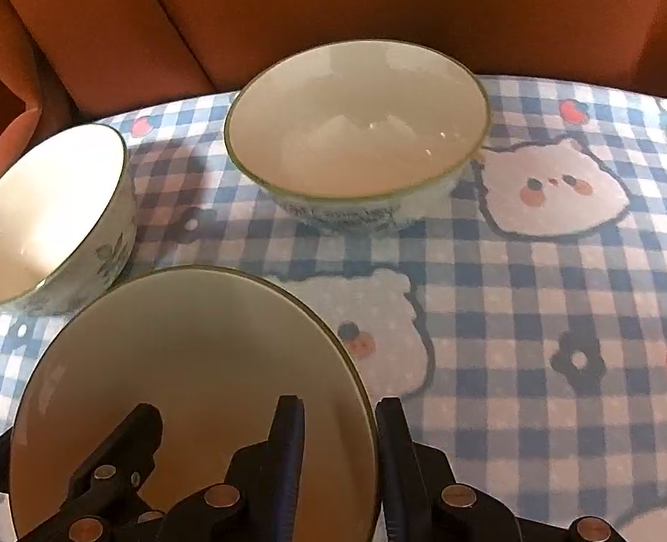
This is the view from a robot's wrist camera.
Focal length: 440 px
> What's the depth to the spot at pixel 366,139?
23.9 cm
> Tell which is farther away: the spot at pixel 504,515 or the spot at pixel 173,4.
the spot at pixel 173,4
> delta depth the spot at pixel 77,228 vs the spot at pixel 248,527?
18.9 cm
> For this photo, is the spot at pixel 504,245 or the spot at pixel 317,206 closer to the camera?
the spot at pixel 317,206
